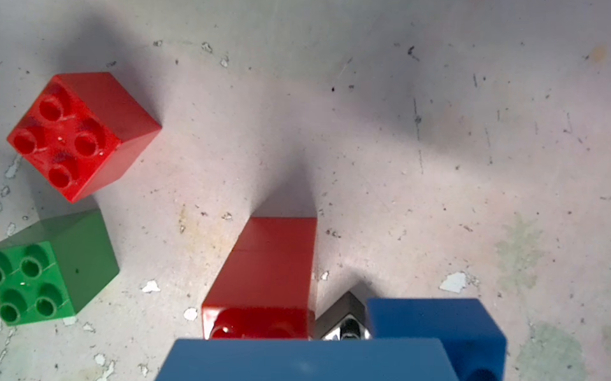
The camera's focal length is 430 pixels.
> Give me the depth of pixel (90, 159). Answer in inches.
6.2 in
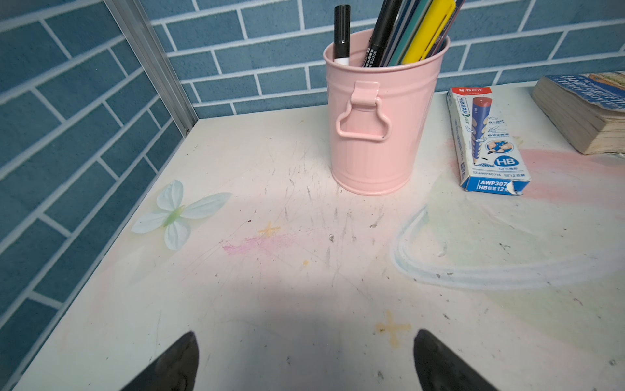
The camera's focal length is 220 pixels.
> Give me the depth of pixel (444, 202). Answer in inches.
8.7 in
